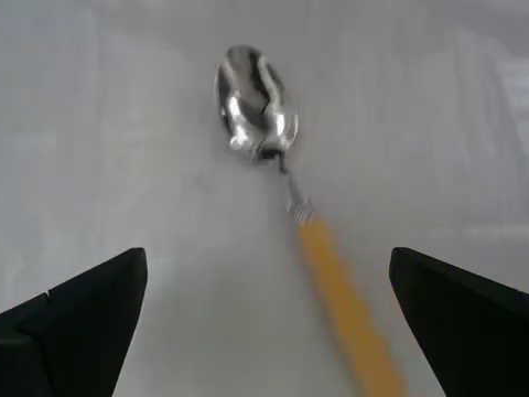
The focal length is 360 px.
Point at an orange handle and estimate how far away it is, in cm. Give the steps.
Position in the image: (366, 351)
Edges: (329, 319), (363, 304)
Size in the image = sqrt((363 - 329)^2 + (319 - 304)^2) = 37 px
Actual size: about 2.1 cm
Depth = focal length * actual size / size in the image = 360 * 2.1 / 37 = 20.4 cm
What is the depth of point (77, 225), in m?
0.206
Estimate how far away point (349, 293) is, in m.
0.195
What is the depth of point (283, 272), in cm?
20.0
